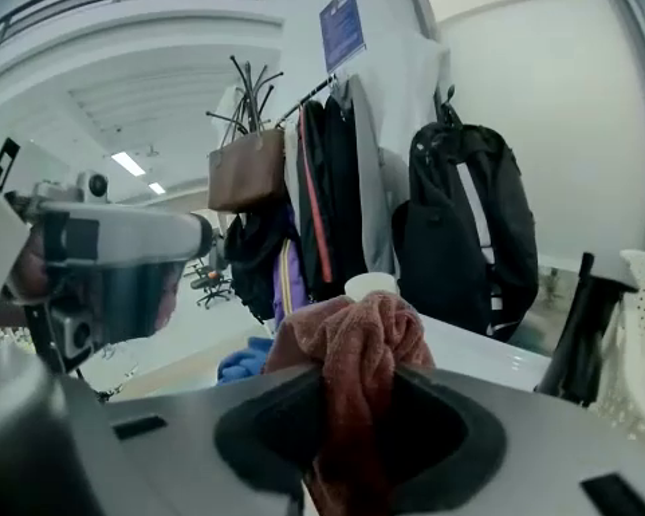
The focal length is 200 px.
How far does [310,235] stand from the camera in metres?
0.710

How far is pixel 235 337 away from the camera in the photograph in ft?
7.543

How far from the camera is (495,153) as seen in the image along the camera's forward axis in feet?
1.092

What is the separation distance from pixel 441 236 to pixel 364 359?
13.57 inches

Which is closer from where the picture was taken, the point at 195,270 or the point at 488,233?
the point at 488,233

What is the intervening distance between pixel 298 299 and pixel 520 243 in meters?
0.758

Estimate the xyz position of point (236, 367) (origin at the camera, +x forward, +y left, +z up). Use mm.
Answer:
(245, 117, -142)

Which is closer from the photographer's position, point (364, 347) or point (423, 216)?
point (364, 347)

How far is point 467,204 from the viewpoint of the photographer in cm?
38.1

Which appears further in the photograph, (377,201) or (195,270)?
(195,270)

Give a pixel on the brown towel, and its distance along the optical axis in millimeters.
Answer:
[356,342], 93 millimeters

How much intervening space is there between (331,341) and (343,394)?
27 millimetres

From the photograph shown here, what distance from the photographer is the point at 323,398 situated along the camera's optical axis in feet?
0.294

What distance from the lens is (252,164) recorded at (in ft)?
2.333

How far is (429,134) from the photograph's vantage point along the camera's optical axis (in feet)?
1.226

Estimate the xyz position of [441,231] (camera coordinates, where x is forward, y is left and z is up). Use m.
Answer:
(0.344, -0.227, 0.054)

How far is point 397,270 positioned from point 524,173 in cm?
72.6

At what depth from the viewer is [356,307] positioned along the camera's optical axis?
102 mm
